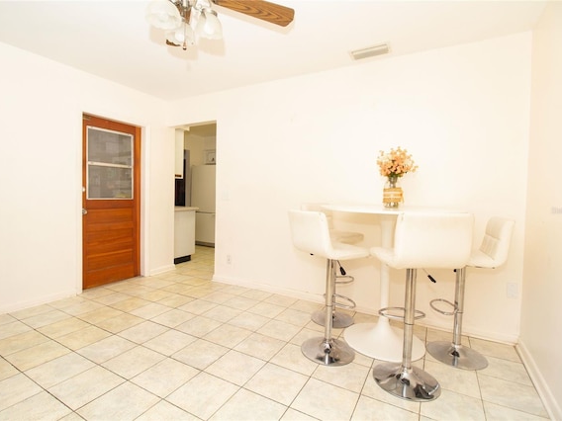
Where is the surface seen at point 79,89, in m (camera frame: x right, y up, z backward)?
(-2.25, 1.35, -3.08)

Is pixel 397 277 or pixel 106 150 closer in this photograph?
pixel 397 277

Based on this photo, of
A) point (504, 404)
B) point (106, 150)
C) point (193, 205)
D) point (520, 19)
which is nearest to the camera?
point (504, 404)

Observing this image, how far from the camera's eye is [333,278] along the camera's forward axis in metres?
2.17

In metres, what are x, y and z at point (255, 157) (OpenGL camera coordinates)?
(-0.32, 0.66, -3.52)

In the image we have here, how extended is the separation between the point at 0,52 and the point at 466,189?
4.35m

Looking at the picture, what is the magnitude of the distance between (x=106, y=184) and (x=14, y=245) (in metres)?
1.15

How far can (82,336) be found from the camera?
2225mm

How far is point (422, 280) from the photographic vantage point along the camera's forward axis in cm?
266

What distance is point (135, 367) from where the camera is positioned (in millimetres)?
1861

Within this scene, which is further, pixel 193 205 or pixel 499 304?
pixel 193 205

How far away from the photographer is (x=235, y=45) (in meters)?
2.59

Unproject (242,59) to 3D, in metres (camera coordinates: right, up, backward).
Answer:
(-0.39, 1.53, -2.86)

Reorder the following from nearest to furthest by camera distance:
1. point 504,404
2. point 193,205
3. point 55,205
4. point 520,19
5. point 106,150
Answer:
point 504,404, point 520,19, point 55,205, point 106,150, point 193,205

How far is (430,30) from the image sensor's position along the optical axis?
91.6 inches

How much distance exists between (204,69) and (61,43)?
4.25ft

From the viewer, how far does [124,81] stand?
340 centimetres

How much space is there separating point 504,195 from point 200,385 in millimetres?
2708

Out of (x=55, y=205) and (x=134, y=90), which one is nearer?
(x=55, y=205)

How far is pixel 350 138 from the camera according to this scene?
9.71 feet

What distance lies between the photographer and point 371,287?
114 inches

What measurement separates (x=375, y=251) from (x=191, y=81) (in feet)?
9.58

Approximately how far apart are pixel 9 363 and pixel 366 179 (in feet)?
10.4
